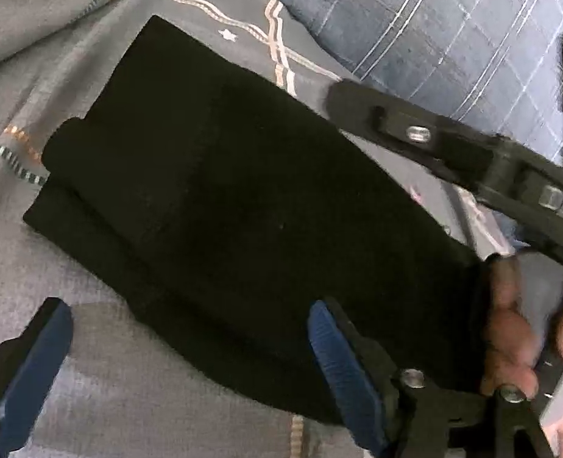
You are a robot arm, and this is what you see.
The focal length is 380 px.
pixel of the black pants: 240,200
depth at point 275,189: 0.158 m
viewer distance to point 92,56: 0.145 m
